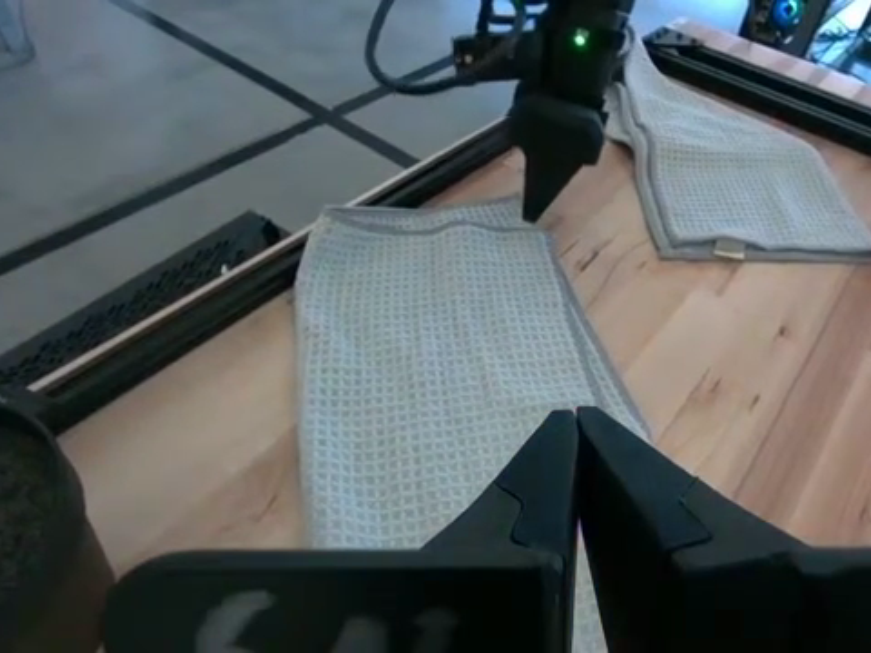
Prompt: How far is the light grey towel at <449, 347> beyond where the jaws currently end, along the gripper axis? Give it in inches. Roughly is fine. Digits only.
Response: 11

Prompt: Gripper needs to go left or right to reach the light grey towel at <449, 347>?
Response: left

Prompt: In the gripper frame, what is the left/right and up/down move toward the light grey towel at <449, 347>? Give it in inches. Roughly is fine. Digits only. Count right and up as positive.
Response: [-2, -4]

